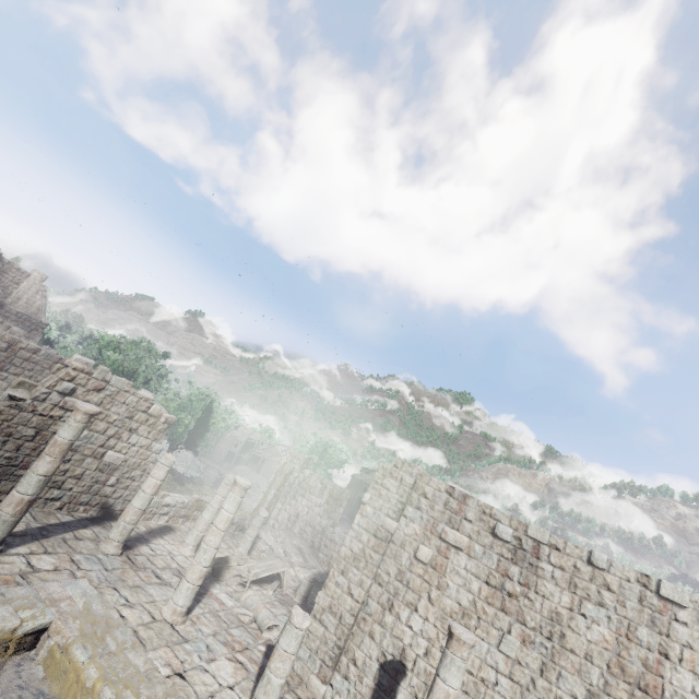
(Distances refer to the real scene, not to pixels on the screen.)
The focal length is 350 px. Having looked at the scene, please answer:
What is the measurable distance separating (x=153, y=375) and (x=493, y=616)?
1375 inches

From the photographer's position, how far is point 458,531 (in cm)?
1067

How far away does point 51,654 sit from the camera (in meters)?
6.95

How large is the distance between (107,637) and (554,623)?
10.6 m

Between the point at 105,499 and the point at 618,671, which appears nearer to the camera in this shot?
the point at 618,671

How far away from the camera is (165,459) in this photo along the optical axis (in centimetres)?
1228

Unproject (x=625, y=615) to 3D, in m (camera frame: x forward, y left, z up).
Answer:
(8.61, -6.79, -6.55)

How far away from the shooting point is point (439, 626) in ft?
31.9

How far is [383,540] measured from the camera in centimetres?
1091

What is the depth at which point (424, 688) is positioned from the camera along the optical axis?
9219mm

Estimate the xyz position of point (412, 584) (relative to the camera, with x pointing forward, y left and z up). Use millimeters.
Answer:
(10398, -1868, -7003)

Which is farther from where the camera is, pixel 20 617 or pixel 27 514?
pixel 27 514

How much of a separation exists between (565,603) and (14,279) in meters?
56.5

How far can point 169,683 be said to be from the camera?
300 inches

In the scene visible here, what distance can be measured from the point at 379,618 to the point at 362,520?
8.68ft

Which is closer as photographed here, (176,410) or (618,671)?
(618,671)

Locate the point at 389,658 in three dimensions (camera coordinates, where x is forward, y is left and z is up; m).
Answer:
(9.78, -1.12, -8.64)

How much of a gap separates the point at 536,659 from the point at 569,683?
2.40ft

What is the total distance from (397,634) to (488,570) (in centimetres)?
318

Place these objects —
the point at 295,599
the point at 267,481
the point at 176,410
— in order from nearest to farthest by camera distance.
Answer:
1. the point at 295,599
2. the point at 176,410
3. the point at 267,481

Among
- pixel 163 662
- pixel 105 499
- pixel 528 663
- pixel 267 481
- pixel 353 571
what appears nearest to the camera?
pixel 163 662

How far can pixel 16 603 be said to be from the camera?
720 cm

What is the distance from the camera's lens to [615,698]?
8.03 m
